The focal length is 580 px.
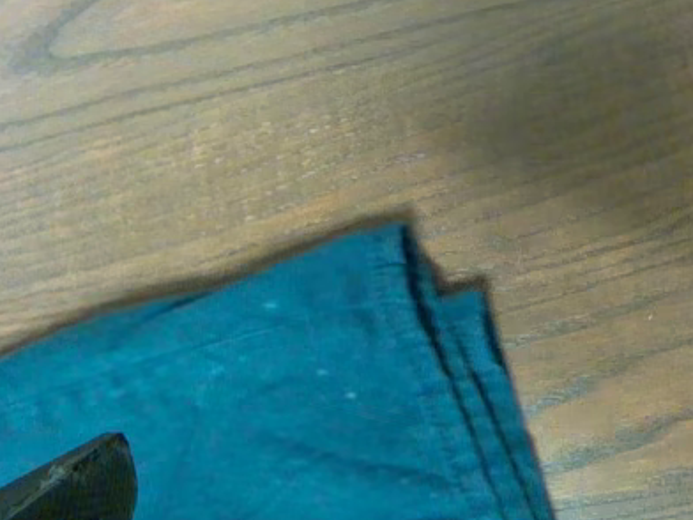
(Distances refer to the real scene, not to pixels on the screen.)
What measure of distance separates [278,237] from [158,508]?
0.424ft

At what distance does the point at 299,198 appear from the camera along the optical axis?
0.840ft

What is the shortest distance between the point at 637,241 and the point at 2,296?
0.296 m

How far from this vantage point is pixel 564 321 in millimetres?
212

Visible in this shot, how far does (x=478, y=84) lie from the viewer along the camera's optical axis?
23.6 centimetres

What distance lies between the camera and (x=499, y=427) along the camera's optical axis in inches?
8.47

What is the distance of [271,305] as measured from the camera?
25.4 centimetres

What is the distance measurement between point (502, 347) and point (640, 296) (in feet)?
0.182

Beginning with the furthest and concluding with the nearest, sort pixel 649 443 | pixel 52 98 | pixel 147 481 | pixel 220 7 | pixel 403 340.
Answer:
pixel 52 98 → pixel 220 7 → pixel 147 481 → pixel 403 340 → pixel 649 443

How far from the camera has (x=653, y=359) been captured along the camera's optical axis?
0.200 metres

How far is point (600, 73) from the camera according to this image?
0.220m

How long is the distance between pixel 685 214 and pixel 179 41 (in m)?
0.240

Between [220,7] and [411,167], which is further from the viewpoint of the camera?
[220,7]

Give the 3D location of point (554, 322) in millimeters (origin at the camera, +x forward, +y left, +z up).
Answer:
(213, -80, -24)

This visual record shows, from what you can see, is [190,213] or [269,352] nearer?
[269,352]

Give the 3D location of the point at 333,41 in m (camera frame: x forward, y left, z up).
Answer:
(0.261, 0.005, 0.098)

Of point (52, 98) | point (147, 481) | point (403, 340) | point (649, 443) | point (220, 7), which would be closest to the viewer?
point (649, 443)

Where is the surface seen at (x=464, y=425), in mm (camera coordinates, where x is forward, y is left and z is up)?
(220, -46, -65)

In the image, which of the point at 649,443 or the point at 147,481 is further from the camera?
the point at 147,481

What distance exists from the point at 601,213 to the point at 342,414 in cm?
13.2

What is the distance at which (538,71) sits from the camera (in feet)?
0.750

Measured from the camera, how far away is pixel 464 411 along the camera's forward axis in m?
0.220
